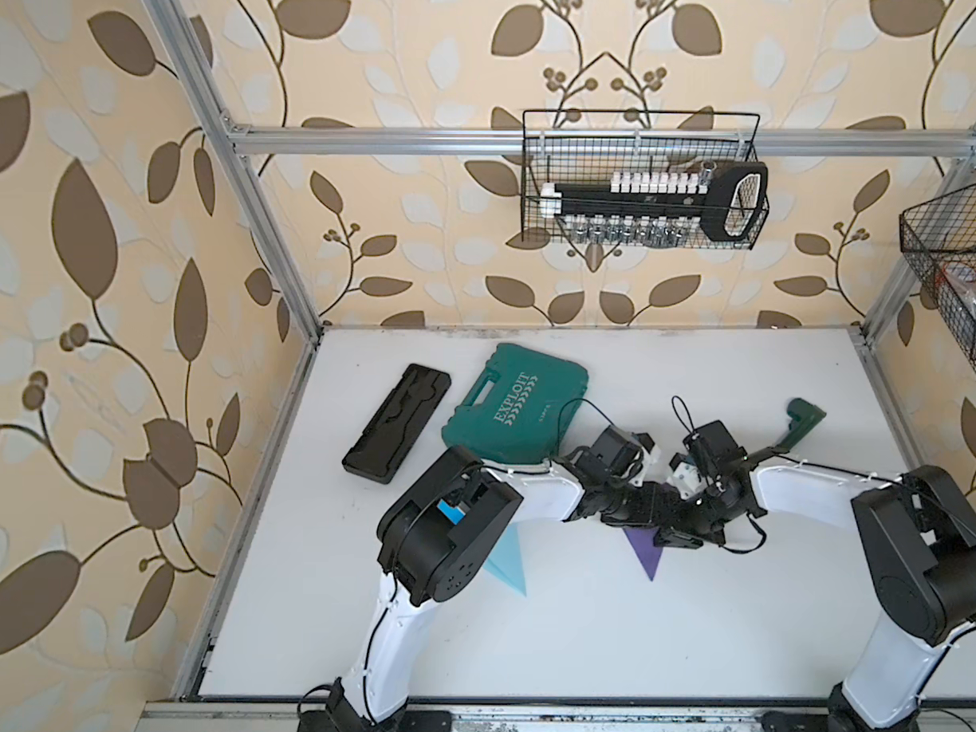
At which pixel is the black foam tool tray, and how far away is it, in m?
(386, 442), 1.035 m
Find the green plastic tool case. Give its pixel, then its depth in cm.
(518, 405), 104.3 cm
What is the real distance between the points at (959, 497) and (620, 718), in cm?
50.7
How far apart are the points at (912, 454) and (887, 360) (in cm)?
24.5
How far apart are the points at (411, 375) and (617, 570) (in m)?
0.534
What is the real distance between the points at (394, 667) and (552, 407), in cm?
53.4
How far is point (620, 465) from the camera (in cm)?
81.5
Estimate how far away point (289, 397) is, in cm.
118.8
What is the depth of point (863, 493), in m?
0.536
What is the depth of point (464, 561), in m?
0.536
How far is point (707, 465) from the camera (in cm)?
79.0
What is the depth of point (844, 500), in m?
0.557
